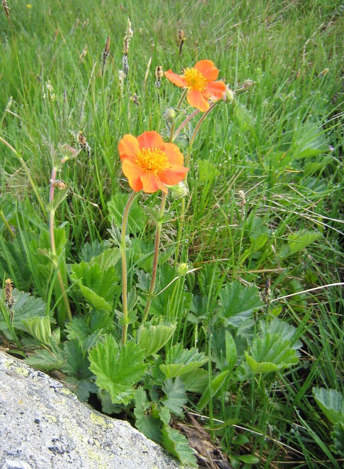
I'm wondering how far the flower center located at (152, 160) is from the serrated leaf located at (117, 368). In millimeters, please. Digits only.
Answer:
108
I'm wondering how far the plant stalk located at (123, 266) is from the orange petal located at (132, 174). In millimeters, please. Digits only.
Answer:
50
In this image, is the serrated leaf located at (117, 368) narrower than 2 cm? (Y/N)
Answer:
N.
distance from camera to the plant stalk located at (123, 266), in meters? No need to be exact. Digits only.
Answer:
0.32
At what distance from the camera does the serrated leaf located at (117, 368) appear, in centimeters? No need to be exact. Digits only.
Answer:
33
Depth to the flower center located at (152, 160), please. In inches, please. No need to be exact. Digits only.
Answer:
12
